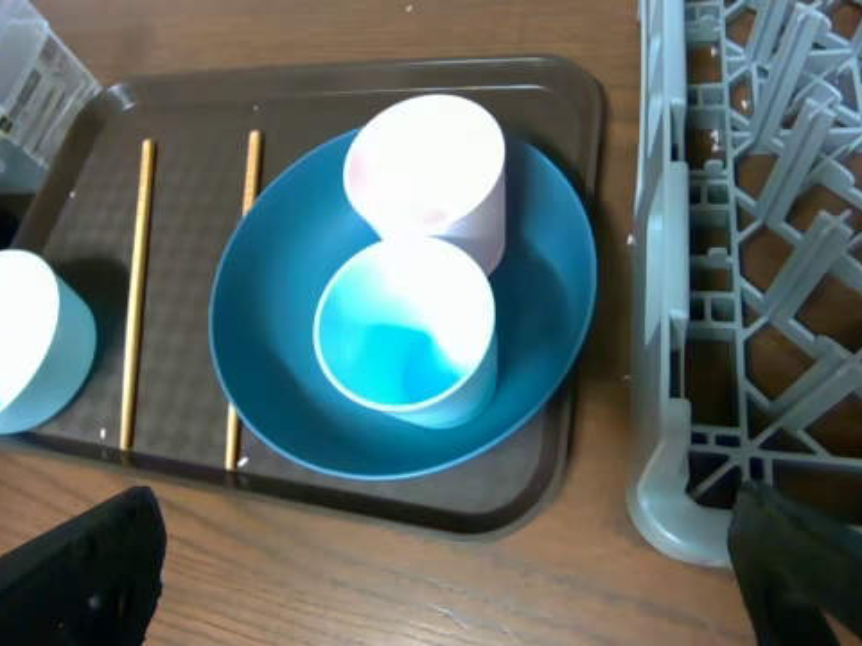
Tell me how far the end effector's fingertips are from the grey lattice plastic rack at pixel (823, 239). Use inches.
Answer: 8.6 in.
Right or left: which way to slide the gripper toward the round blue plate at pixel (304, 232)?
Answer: Left.
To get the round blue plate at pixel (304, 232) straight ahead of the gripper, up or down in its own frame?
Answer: Down.
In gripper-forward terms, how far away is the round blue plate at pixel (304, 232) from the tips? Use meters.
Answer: 0.265 m.
